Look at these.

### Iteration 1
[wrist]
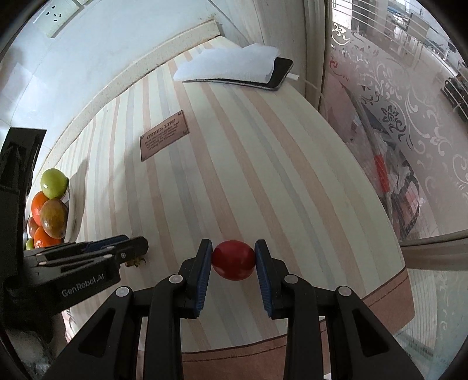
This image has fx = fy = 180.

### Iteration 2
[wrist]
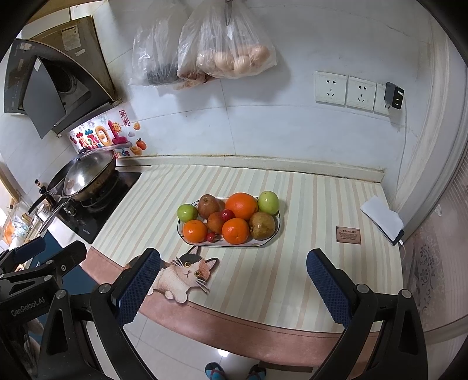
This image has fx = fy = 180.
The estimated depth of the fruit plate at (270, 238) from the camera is 0.411m.
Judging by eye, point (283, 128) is 0.504m from the camera.
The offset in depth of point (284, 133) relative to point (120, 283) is 0.445m.
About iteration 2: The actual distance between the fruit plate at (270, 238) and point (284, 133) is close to 0.319m.
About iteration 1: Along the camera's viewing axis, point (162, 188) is 0.182m out.
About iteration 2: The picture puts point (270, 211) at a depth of 0.432m.
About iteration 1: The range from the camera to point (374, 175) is 0.437m.
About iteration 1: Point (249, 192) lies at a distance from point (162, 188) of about 0.093m.
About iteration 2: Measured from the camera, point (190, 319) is 0.328m away.
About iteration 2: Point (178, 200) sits 0.594m from the camera.
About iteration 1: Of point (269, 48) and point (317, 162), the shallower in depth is point (317, 162).
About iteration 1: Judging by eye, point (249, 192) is 0.155m from the camera.
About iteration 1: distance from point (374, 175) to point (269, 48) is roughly 0.489m
